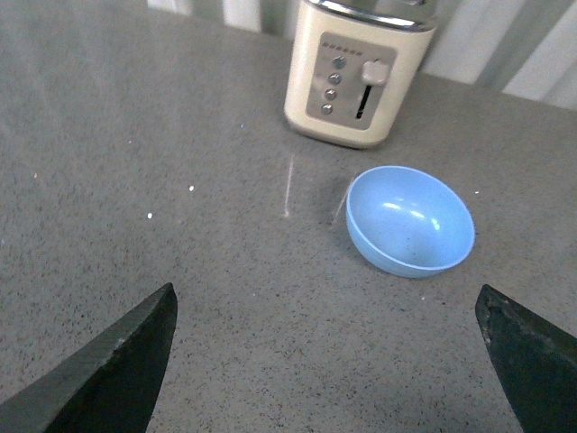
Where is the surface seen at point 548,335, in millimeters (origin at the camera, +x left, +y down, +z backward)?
(-57, 25, -78)

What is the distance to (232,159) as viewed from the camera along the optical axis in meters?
0.459

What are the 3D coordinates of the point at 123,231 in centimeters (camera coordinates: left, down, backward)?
(17.1, 1.0, -37.1)

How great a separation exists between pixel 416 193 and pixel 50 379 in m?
0.404

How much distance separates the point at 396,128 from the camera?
0.545 meters

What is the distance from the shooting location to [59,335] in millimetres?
297

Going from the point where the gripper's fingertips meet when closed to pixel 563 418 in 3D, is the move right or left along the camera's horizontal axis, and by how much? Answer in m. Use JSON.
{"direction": "right", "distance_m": 0.047}

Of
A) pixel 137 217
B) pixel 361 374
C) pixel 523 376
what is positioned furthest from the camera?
pixel 137 217

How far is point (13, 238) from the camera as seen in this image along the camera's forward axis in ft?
1.145

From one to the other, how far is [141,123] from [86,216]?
166mm

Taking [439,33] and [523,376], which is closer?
[523,376]

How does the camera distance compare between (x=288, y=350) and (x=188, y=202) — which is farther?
(x=188, y=202)

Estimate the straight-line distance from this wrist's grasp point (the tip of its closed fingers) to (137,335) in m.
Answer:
0.048

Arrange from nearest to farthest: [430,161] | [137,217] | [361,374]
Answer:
1. [361,374]
2. [137,217]
3. [430,161]

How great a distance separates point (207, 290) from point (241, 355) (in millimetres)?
70

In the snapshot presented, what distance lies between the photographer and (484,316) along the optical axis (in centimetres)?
9.6

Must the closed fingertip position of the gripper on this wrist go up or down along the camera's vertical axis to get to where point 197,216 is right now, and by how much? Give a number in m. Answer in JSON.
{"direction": "up", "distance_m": 0.027}

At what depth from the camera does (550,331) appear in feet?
0.260

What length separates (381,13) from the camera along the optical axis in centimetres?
35.5

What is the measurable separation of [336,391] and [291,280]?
0.360 feet

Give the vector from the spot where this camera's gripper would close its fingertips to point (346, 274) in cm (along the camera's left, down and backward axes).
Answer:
(-5.1, 3.3, -27.1)

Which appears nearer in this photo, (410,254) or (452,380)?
(452,380)

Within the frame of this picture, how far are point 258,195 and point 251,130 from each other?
0.122 m

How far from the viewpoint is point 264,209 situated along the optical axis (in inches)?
16.27

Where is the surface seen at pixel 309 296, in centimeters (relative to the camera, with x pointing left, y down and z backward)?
(-2.1, 7.3, -35.1)

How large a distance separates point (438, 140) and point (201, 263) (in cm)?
39.8

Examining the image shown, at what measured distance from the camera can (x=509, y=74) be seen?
2.087 ft
